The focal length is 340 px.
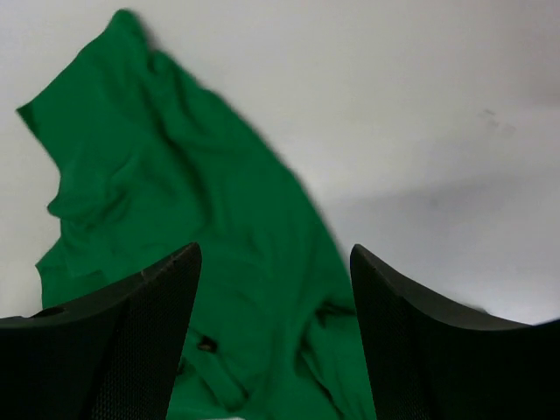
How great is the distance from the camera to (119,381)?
0.080 m

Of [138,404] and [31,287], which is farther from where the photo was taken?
[31,287]

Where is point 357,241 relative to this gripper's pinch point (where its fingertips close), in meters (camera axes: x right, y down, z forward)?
(0.070, 0.013, 0.170)

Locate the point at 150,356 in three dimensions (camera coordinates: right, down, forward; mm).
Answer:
(-39, 42, 97)

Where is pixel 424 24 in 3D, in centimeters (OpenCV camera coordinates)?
(12.2, -16.3, 30.4)

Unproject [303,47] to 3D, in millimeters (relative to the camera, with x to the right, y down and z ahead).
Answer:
(14, -151, 323)

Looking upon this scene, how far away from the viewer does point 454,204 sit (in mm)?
304

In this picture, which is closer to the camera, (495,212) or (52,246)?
(495,212)

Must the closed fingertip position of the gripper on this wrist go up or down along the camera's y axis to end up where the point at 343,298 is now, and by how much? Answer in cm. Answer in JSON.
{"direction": "down", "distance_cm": 6.5}

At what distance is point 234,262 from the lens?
0.332 metres

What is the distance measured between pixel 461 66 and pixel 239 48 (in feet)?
0.674

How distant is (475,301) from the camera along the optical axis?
304 millimetres

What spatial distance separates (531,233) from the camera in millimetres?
294

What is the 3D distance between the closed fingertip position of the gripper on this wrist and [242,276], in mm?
194

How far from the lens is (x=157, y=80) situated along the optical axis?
33.6 cm

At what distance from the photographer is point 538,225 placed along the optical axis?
293 mm

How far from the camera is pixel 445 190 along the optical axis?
0.305m

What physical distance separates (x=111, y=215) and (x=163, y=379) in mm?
276

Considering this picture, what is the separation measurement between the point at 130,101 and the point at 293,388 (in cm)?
32.5

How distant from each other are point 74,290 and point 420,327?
400 mm

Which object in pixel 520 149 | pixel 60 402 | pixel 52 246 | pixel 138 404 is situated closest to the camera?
pixel 60 402

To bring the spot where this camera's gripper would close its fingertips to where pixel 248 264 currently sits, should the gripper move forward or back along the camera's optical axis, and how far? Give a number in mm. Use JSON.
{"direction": "forward", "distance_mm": 181}

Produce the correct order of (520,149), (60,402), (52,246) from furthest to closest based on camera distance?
(52,246)
(520,149)
(60,402)

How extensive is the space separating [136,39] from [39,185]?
0.193 m

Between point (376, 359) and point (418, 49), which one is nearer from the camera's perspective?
point (376, 359)

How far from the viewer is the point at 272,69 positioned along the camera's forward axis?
0.328 meters

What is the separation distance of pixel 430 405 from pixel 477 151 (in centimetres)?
28.2
